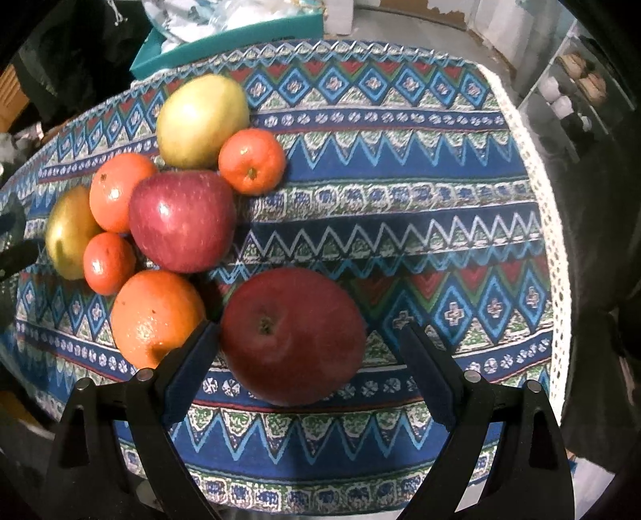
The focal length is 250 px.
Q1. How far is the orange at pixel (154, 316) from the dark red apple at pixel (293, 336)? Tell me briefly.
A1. Roughly 2.8 in in a straight line.

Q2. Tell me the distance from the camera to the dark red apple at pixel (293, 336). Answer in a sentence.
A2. I'd say 3.8 in.

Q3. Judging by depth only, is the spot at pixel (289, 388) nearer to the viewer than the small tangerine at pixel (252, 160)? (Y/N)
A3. Y

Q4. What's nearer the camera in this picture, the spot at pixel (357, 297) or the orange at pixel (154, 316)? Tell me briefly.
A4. The orange at pixel (154, 316), by the look of it.

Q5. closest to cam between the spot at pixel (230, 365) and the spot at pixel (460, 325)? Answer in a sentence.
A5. The spot at pixel (230, 365) sits closer.

